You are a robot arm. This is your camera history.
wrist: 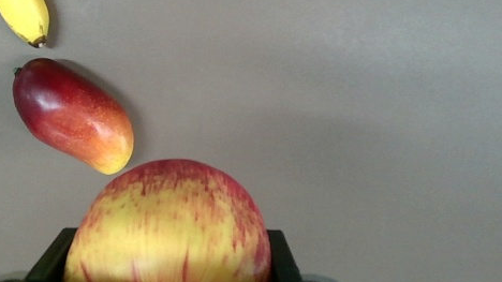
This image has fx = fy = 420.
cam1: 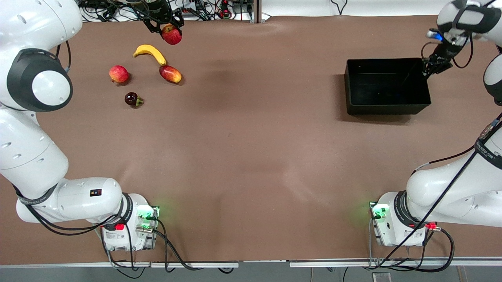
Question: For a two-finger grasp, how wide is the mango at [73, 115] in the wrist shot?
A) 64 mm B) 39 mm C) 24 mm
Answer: A

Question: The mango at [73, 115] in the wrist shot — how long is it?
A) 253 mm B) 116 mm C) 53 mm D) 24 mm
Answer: B

